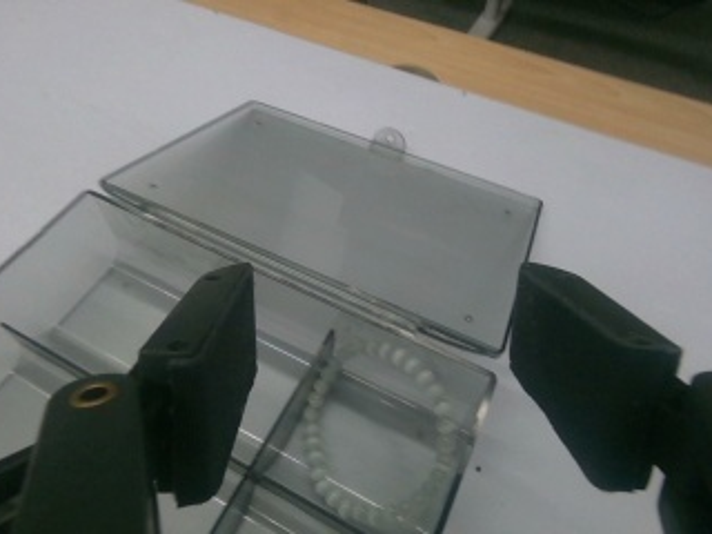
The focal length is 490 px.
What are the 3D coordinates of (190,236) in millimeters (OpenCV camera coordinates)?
(-67, -12, 193)

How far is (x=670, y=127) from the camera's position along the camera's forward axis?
0.335 meters

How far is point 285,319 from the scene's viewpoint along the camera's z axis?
201 millimetres

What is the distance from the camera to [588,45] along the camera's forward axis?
1658mm

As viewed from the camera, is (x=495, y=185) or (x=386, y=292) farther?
(x=495, y=185)

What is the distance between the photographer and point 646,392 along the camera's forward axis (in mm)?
70

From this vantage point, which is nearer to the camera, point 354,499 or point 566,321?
point 566,321

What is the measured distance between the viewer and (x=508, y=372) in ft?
0.697

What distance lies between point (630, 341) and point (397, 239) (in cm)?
17.7

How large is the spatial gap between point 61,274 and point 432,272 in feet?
0.547

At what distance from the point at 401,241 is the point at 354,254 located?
0.025m

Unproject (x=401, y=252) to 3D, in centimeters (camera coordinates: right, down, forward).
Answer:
(2.2, -0.7, 24.0)

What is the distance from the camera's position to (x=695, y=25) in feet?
5.763

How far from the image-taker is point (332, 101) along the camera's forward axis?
309mm

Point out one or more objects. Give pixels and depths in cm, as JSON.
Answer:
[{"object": "divider", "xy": [297, 406], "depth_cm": 18.4}]

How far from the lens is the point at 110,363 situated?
201 millimetres

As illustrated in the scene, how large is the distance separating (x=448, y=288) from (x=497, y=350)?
36 millimetres
